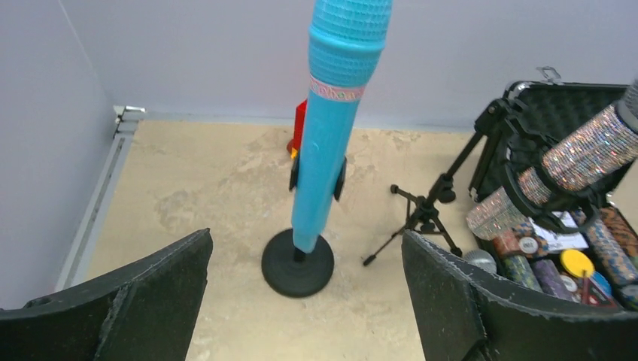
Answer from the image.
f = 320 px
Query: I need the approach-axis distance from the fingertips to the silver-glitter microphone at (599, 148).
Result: 9.5 cm
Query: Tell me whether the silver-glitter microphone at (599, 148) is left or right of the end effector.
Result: Right
